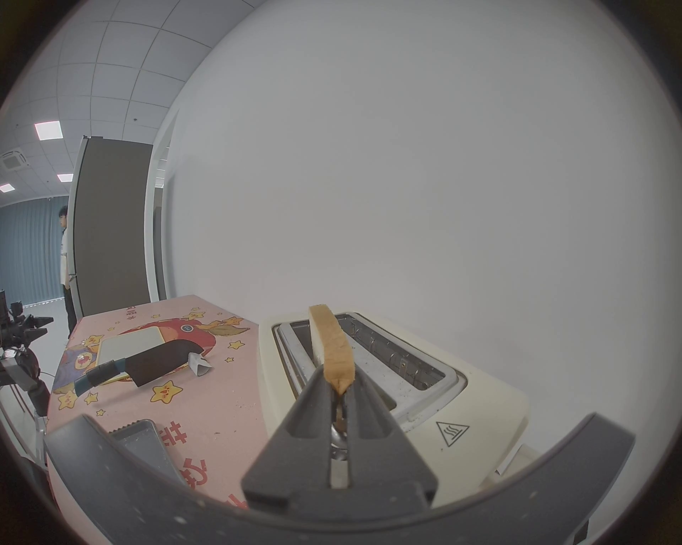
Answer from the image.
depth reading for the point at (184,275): 75.3 centimetres
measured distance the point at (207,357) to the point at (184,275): 69.9 centimetres
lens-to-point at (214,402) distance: 20.1 centimetres
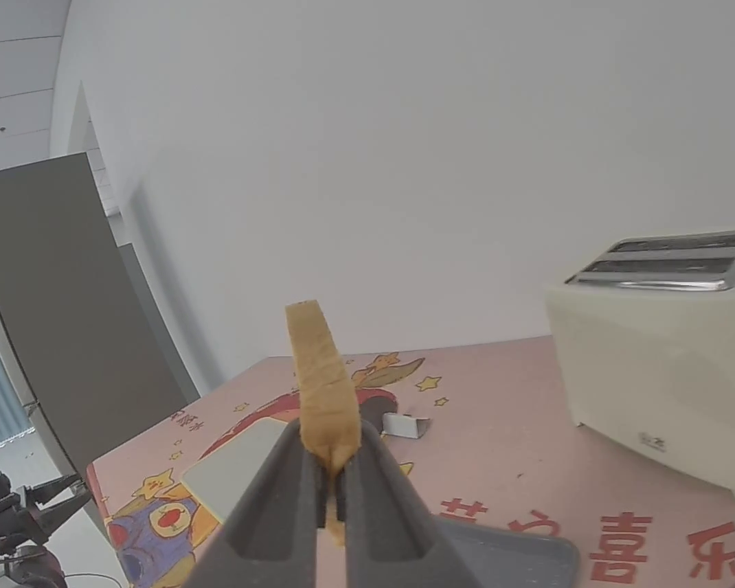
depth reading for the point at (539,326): 48.9 centimetres
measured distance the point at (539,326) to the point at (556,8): 41.3 centimetres
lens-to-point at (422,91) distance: 45.4 centimetres
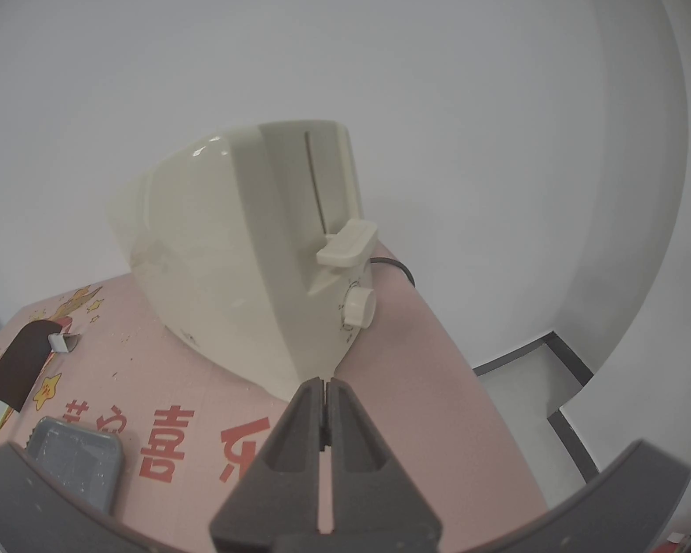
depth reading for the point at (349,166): 14.4 centimetres
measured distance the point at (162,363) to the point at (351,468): 20.3 centimetres
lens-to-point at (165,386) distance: 14.4 centimetres
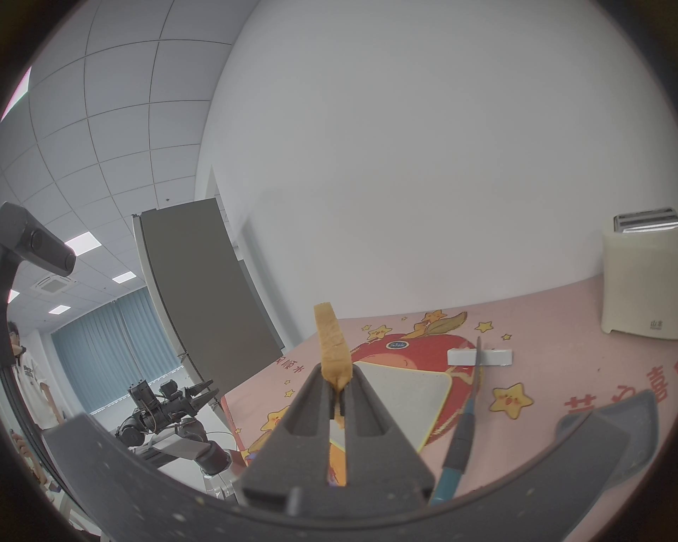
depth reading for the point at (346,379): 7.4 centimetres
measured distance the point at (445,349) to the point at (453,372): 6.1 centimetres
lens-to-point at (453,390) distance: 20.8 centimetres
